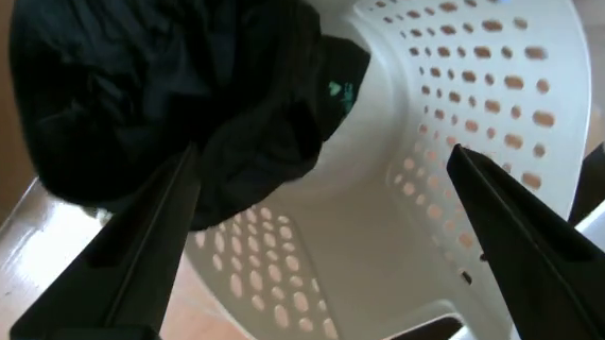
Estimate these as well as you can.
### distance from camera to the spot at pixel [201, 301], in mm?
Estimated at 679 mm.

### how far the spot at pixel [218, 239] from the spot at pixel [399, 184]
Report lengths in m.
roughly 0.34 m

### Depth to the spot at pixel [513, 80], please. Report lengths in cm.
Around 38 cm.

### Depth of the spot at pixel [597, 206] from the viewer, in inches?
I'd say 27 in.

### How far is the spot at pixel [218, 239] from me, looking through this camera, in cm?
The spot at pixel [218, 239] sits about 33 cm away.

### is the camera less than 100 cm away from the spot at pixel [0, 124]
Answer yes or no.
yes

